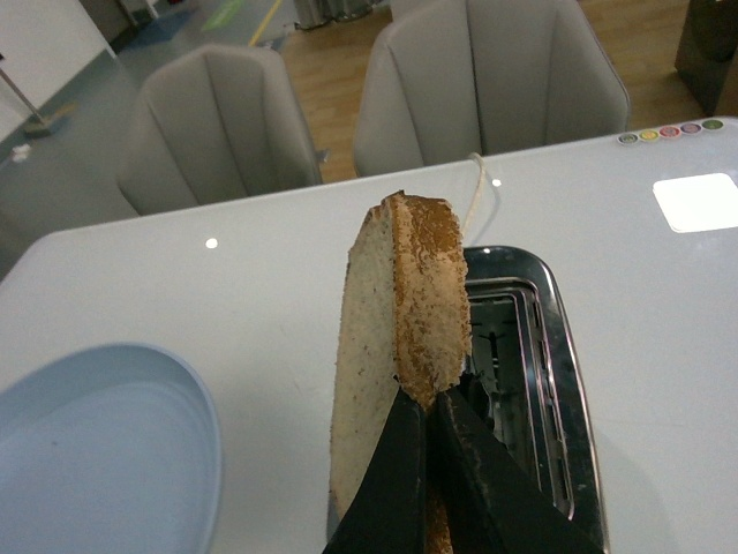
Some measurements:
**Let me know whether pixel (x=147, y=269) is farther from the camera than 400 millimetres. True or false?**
True

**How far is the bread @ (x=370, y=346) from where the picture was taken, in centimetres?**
About 12.6 centimetres

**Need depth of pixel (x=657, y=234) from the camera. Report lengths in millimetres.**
About 566 millimetres

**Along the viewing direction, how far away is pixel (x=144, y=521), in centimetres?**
About 22.6 centimetres

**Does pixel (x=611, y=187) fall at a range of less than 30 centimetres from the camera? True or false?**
False

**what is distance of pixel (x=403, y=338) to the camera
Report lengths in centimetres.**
About 9.4 centimetres

